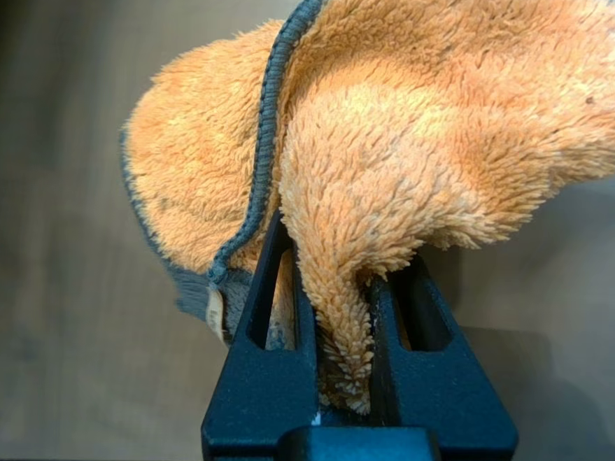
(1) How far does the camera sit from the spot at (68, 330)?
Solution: It's about 19.7 cm away.
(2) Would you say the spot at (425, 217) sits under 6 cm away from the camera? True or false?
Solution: false
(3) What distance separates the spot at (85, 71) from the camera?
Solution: It's about 17.2 cm away.
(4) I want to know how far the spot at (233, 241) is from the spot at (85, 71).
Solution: Estimated: 11.0 cm.
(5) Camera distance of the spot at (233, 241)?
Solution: Approximately 11.5 cm.
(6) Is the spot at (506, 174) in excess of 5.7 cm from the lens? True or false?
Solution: true
